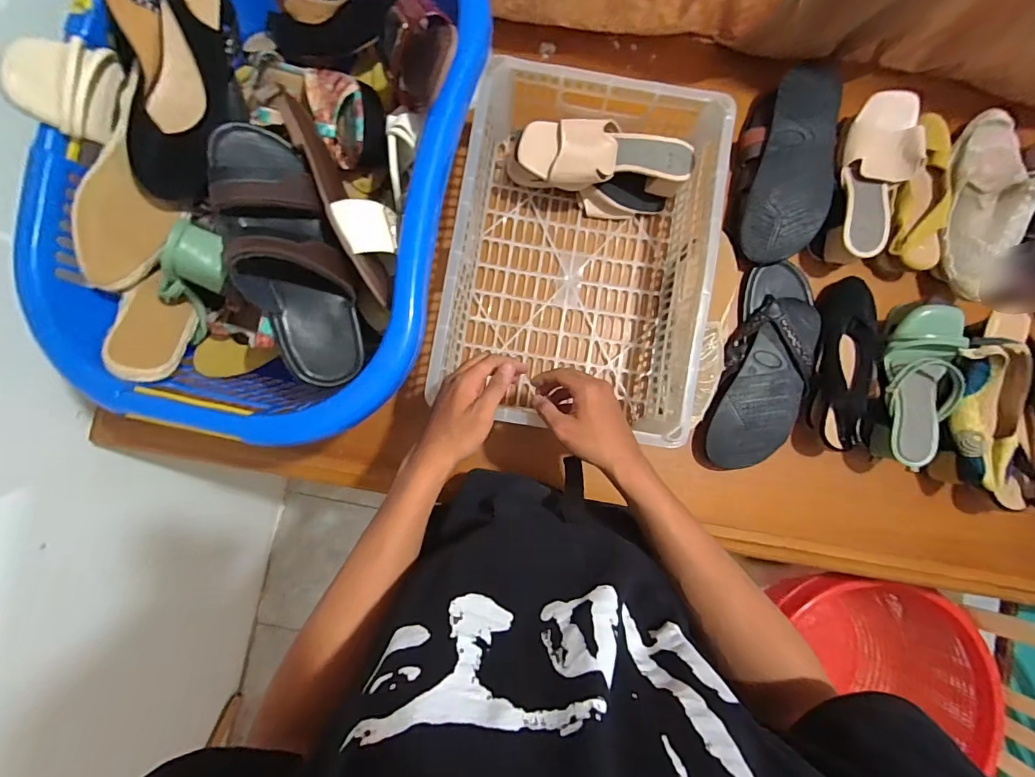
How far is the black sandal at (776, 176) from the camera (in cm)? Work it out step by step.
Edges: (803, 63), (776, 263)
Physical size parallel to the image plane ≈ 29.9 cm
Size in the image = √((803 - 776)² + (263 - 63)²) = 202 px
Focal length ≈ 450 px
Depth = focal length × physical size / size in the image = 450 × 29.9 / 202 = 66.6 cm
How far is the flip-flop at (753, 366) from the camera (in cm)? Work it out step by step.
Edges: (793, 264), (733, 470)
Physical size parallel to the image plane ≈ 31.4 cm
Size in the image = √((793 - 733)² + (470 - 264)²) = 215 px
Depth = focal length × physical size / size in the image = 450 × 31.4 / 215 = 65.7 cm
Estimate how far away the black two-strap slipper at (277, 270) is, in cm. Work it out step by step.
Edges: (226, 123), (343, 385)
Physical size parallel to the image plane ≈ 28.9 cm
Size in the image = √((343 - 226)² + (385 - 123)²) = 287 px
Depth = focal length × physical size / size in the image = 450 × 28.9 / 287 = 45.3 cm
